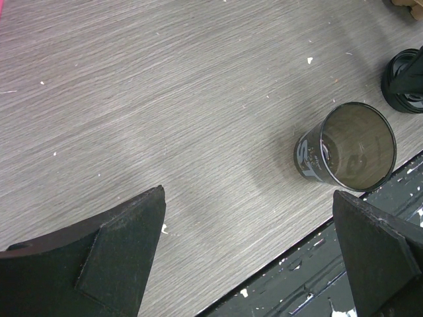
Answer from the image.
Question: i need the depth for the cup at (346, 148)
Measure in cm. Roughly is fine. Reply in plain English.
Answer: Along the camera's viewing axis, the cup at (346, 148) is 35 centimeters out.

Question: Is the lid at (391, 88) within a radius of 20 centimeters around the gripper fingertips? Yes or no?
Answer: no

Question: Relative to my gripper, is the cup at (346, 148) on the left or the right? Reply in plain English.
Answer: In this image, the cup at (346, 148) sits on the gripper's right.

